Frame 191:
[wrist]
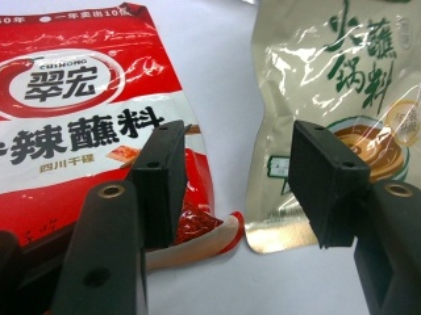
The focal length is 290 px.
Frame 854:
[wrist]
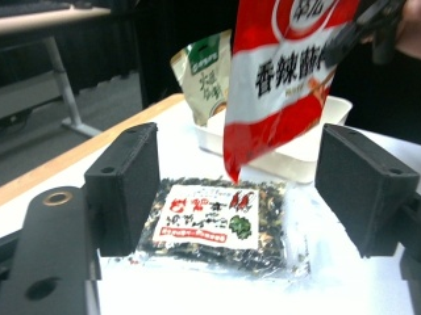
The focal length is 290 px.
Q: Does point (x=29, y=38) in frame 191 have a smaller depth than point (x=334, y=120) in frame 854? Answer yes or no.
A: yes
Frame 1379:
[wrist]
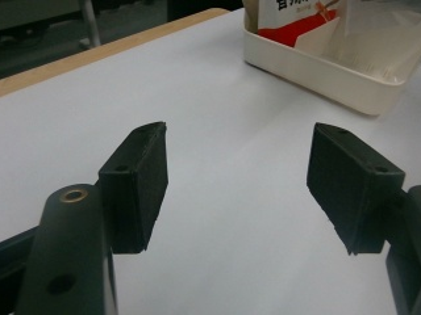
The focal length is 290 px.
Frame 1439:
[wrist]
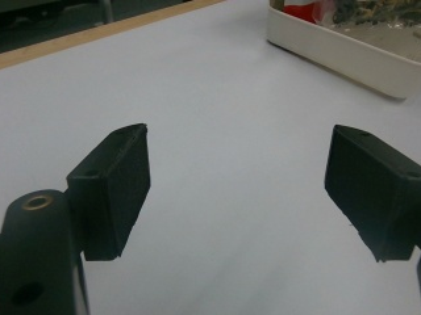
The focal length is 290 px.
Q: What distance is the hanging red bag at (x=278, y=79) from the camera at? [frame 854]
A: 234 mm
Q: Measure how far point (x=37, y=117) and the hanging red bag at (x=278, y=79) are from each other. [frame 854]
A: 2292 mm
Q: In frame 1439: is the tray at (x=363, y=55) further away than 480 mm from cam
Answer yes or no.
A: no
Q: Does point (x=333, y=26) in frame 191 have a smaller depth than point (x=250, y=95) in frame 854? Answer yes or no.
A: yes
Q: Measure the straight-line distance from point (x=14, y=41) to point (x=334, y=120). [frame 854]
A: 1166 mm
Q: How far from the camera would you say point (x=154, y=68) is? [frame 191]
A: 211 mm
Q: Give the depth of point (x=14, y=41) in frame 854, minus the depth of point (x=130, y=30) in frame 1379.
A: -1025 mm
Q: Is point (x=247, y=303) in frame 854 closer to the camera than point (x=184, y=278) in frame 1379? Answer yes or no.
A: no
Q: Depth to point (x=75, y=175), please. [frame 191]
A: 146 mm
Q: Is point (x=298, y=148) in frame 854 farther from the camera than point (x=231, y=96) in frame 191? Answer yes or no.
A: yes
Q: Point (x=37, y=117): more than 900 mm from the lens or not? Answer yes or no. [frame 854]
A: yes
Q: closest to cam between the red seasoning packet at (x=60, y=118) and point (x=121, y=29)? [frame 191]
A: the red seasoning packet at (x=60, y=118)
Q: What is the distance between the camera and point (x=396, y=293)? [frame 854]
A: 287 mm
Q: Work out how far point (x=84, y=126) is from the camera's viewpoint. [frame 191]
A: 172 mm
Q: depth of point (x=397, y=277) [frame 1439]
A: 189 mm
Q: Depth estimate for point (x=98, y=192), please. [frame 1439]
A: 73 mm
